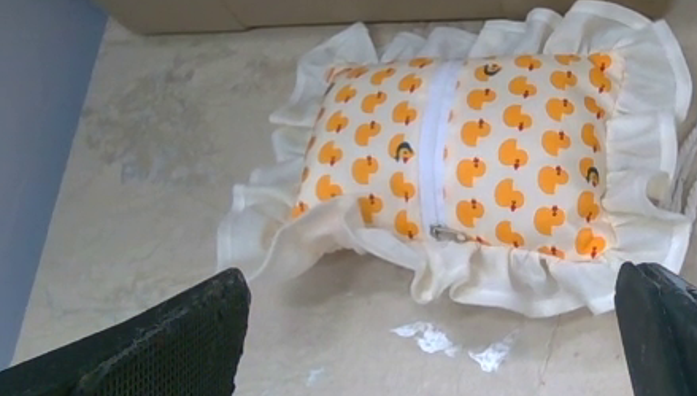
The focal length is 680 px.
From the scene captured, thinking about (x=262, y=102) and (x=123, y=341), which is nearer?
(x=123, y=341)

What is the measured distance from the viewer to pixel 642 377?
4.98 inches

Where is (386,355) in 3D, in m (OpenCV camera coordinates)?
(0.024, 0.091, 0.405)

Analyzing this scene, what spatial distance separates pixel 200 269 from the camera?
1.557 feet

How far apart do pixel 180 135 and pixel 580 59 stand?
294 millimetres

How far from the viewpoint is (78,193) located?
21.25 inches

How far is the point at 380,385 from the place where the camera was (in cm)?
40.0

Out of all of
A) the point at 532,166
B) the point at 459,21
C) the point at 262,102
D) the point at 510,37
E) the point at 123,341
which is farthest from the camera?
the point at 262,102

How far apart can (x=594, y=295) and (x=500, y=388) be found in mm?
85

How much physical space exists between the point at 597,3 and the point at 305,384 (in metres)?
0.284

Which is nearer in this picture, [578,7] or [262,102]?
[578,7]

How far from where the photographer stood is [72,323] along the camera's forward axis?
1.632 ft

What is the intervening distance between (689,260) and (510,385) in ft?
0.402

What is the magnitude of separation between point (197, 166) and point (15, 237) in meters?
0.134

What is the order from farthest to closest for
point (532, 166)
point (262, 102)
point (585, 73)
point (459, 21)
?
1. point (262, 102)
2. point (459, 21)
3. point (585, 73)
4. point (532, 166)

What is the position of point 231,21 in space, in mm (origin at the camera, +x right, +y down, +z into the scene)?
(-84, -131, 524)

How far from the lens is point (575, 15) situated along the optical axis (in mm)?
392

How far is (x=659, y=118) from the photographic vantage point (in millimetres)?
349

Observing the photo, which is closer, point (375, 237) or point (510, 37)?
point (375, 237)

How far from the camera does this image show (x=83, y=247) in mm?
519

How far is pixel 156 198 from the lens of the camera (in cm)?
51.2

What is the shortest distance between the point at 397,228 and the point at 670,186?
15.2 centimetres

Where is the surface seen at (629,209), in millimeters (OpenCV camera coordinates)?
(143, 6, 330)
